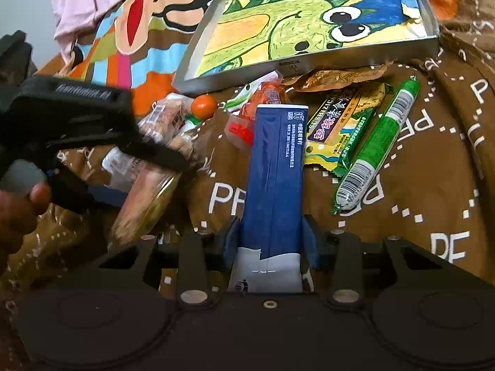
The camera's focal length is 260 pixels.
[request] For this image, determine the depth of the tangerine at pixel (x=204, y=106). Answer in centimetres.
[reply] roughly 30.9 centimetres
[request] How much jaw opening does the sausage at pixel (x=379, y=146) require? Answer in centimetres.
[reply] roughly 1.9 centimetres
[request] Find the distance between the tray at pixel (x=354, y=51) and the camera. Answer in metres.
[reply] roughly 0.238 metres
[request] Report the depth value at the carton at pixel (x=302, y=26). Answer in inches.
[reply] roughly 13.2 inches
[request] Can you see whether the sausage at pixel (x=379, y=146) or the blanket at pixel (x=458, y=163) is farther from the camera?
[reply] the sausage
